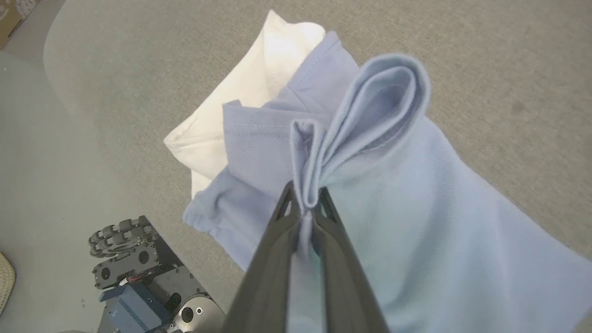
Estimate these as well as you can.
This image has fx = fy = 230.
Operator: Compare the depth of pixel 529,300 and pixel 100,104. Which is farther?
Robot: Pixel 100,104
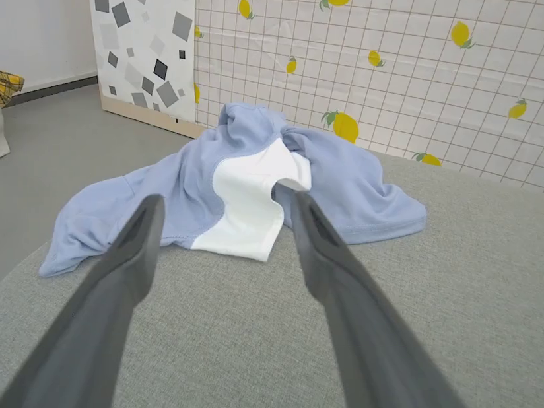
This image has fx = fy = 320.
Operator: Compare the depth of pixel 135,8 and pixel 183,314. Which is farther?
Robot: Pixel 135,8
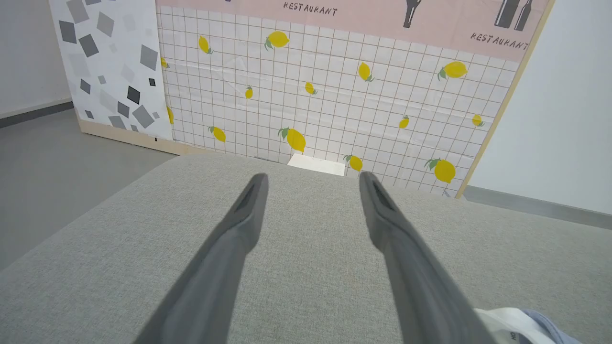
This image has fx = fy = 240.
Operator: Compare the depth of pixel 533,274 and pixel 68,91. Which is farther?
Robot: Pixel 68,91
